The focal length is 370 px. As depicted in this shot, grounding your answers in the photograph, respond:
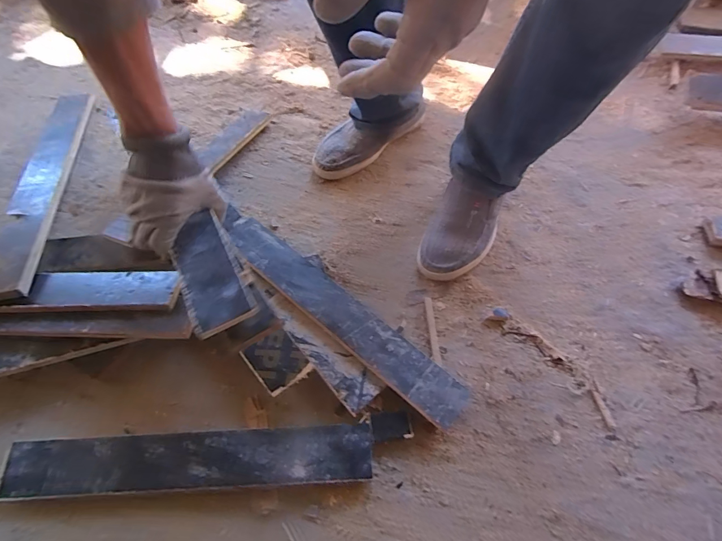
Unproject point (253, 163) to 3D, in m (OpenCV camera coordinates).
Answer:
(-0.205, -0.205, 0.717)

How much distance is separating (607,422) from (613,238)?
0.30m

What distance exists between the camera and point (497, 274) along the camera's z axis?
0.59 metres

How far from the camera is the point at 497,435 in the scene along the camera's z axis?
46.9 centimetres

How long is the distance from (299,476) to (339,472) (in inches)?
1.84

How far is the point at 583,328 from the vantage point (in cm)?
53.7

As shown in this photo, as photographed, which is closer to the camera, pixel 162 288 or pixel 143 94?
pixel 143 94

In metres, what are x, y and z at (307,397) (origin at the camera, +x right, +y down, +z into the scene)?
(-0.071, 0.170, 0.499)

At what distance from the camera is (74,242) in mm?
615

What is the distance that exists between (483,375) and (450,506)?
0.16 metres

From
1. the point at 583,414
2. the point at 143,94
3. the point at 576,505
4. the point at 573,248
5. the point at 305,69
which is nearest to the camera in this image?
the point at 143,94

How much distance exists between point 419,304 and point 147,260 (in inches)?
17.08

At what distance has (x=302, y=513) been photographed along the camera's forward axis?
0.43m

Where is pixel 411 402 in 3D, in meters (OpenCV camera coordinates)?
(0.063, 0.164, 0.465)

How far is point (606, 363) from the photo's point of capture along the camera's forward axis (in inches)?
19.96

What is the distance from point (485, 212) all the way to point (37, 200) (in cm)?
71.6

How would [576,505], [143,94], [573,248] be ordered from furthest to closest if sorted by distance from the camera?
[573,248] → [576,505] → [143,94]

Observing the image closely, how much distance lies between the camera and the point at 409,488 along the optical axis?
0.44 metres

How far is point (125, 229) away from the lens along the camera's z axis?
56.4 centimetres

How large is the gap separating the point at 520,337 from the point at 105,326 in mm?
566

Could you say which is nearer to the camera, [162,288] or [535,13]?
[535,13]

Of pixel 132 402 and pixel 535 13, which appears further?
pixel 132 402

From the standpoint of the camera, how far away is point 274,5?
3.347ft
